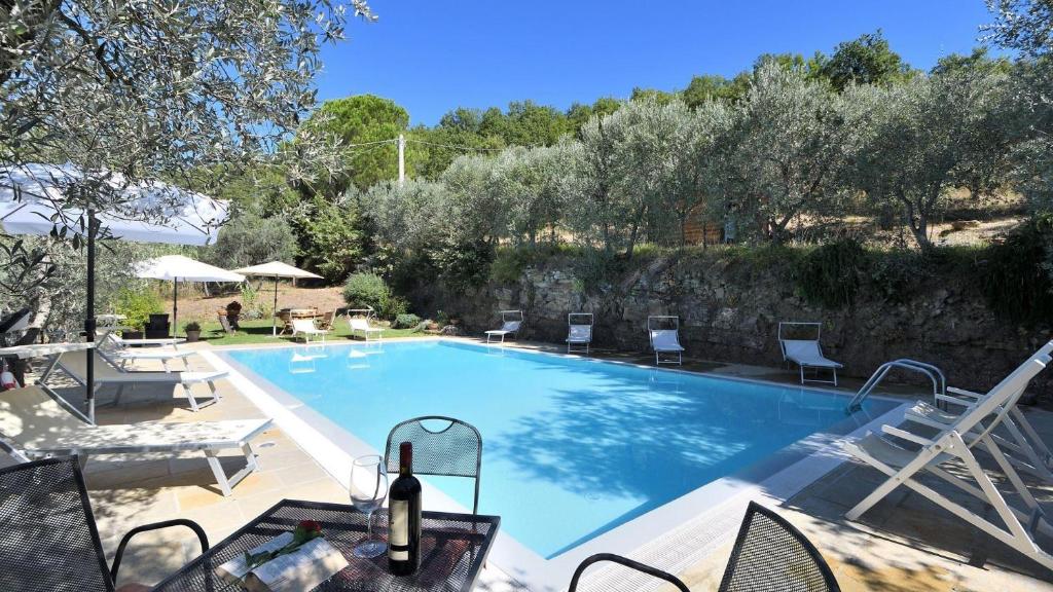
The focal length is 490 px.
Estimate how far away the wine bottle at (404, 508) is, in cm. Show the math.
Opposite edges: (404, 441), (404, 576)
Actual size ≈ 39.1 cm
Apparent size = 576 - 441 = 135 px
Depth = focal length · actual size / apparent size = 490 · 39.1 / 135 = 141.9 cm
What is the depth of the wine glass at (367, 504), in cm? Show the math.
Opposite edges: (368, 455), (368, 558)
Actual size ≈ 34.8 cm
Apparent size = 558 - 455 = 103 px
Depth = focal length · actual size / apparent size = 490 · 34.8 / 103 = 165.6 cm
